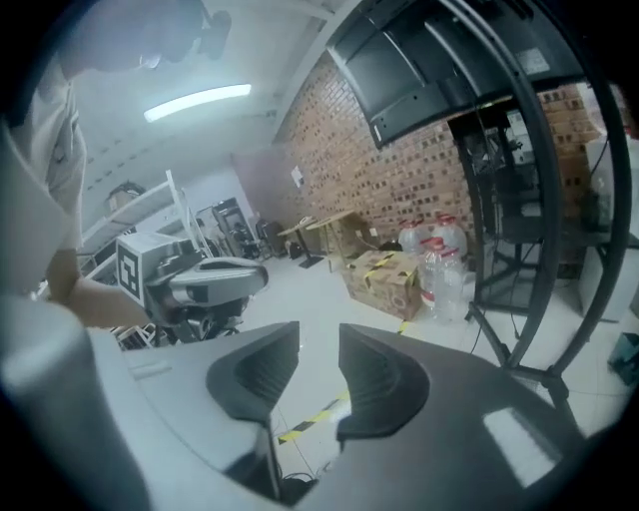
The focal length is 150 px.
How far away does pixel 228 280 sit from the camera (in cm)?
13.5

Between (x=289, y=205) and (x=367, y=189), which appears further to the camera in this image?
(x=289, y=205)

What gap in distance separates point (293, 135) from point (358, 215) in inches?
61.18

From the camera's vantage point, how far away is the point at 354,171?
1433mm

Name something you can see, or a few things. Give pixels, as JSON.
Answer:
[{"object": "stand", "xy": [552, 200]}]

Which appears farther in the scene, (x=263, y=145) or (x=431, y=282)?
(x=263, y=145)

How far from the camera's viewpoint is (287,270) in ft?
9.48

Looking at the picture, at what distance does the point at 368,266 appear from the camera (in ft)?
3.65

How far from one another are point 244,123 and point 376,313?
331.6 cm

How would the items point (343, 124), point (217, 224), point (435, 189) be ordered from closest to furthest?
point (435, 189) → point (343, 124) → point (217, 224)

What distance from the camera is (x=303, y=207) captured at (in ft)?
8.59

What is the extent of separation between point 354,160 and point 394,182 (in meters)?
0.48

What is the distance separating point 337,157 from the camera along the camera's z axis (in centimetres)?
150.7

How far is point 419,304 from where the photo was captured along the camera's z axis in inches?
33.90

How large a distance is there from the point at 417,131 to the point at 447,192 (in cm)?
49.0

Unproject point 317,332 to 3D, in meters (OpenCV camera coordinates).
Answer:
(-0.017, 0.634, 1.086)

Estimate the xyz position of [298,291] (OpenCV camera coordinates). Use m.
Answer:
(-0.272, 0.523, 1.888)

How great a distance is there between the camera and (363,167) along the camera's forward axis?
4.345 feet
